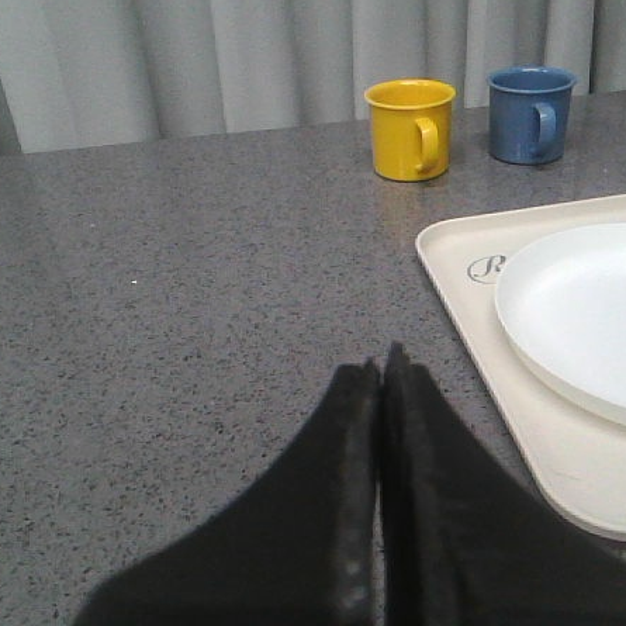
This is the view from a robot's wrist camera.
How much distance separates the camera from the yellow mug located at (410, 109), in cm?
55.1 cm
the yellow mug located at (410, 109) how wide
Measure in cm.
6.6 cm
